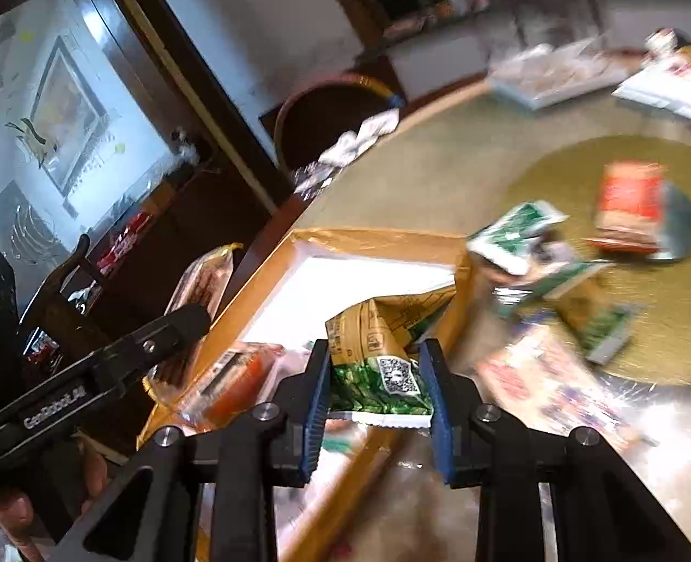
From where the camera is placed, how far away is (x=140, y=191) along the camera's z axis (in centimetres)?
118.5

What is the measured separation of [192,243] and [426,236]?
3.782 ft

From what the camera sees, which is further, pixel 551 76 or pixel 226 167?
pixel 226 167

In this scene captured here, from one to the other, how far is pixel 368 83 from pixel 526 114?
3.725ft

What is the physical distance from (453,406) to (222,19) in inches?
75.51

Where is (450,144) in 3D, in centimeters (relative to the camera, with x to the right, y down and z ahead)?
(17.1, -22.7, 50.5)

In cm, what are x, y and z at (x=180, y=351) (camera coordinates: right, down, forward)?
(-8.0, 3.4, 14.6)

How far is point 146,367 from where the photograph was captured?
0.397 ft

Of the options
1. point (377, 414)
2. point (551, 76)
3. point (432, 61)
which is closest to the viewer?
point (377, 414)

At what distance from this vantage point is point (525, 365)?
7.04 inches

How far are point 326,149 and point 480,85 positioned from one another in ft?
3.90

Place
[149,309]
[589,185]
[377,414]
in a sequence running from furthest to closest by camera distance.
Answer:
1. [149,309]
2. [589,185]
3. [377,414]

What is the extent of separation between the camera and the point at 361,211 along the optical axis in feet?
1.65

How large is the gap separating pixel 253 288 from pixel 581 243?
34.0 cm

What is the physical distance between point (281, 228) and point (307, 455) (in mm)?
576

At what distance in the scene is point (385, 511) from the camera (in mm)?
208

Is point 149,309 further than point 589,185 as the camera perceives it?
Yes

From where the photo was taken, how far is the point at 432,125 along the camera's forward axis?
588mm

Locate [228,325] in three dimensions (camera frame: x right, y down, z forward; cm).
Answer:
(-13.1, 4.9, 35.5)

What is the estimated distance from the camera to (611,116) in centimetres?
32.9

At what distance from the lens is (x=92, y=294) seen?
86.8cm

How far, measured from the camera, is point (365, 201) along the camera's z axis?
516 mm

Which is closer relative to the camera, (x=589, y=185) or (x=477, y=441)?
(x=477, y=441)
